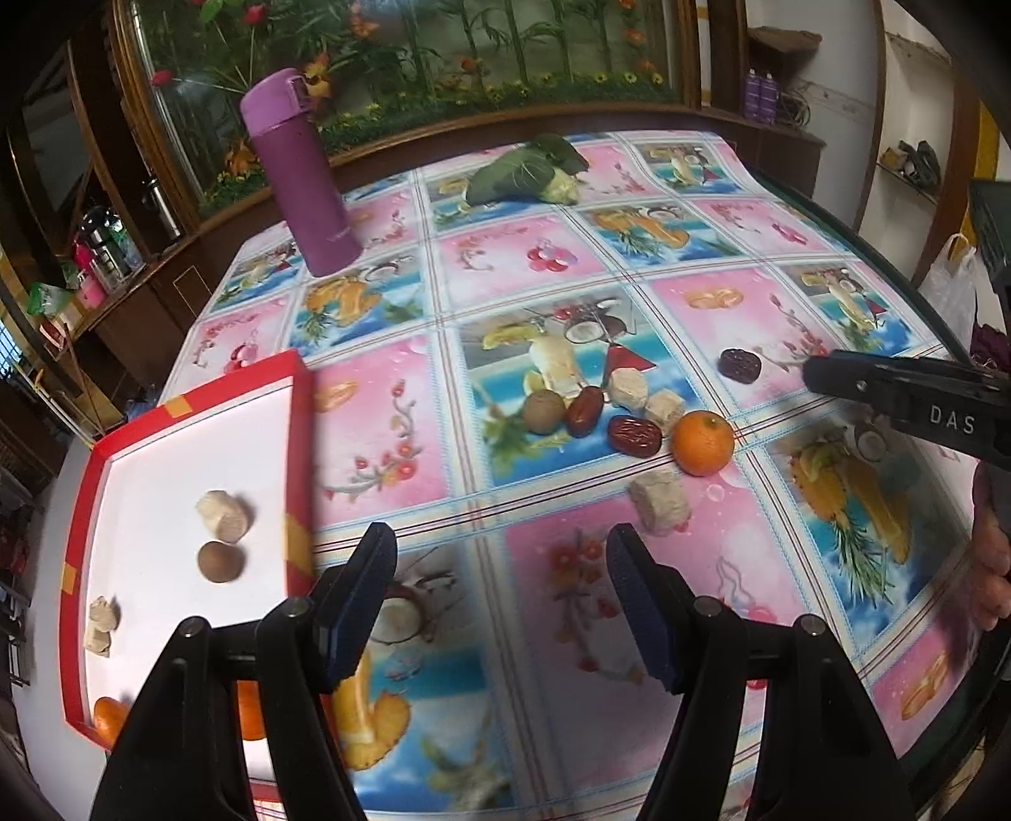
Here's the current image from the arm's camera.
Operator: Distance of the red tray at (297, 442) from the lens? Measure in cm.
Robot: About 19.5 cm.
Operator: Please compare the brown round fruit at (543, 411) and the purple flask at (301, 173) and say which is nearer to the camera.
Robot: the brown round fruit
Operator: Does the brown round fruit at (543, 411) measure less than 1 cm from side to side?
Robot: no
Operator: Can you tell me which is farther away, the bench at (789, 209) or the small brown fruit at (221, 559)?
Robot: The bench, it's more distant.
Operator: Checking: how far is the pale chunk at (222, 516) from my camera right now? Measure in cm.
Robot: 16.3 cm, roughly.
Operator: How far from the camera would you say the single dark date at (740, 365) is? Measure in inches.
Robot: Depth: 7.5 in.
